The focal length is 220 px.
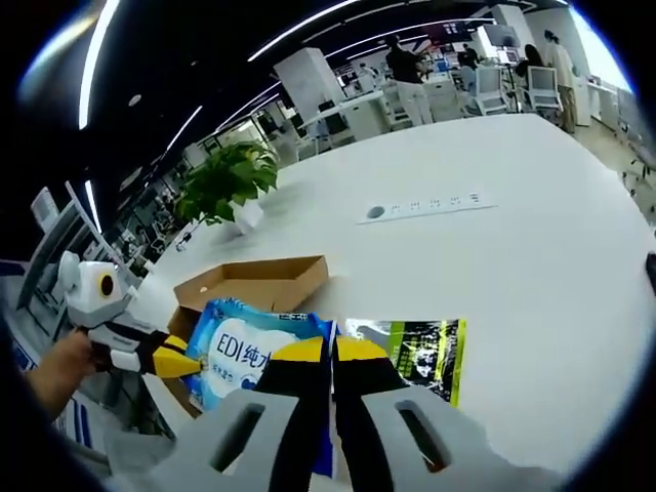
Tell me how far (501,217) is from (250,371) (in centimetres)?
40.6

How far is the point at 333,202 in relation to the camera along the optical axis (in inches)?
22.61

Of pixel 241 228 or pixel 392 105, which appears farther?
pixel 392 105

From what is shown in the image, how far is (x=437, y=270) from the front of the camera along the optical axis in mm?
283

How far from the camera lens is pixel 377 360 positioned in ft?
0.26

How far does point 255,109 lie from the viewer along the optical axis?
522.1cm

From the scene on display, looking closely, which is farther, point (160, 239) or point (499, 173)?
point (160, 239)

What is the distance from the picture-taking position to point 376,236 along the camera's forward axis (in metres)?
0.40

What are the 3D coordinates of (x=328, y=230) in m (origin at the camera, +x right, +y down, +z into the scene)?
(-0.001, -0.028, 0.485)

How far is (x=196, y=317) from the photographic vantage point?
0.36m

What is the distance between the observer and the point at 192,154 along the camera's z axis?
532.0 cm

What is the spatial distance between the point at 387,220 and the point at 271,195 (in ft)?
2.00

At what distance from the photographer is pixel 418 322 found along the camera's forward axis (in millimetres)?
240

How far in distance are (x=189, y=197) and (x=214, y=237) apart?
32.5 centimetres

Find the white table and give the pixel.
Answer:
[533, 224]

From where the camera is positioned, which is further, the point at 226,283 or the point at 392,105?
the point at 392,105

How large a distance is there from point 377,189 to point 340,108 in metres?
2.90

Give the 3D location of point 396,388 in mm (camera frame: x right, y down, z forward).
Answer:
(23, 50, 59)
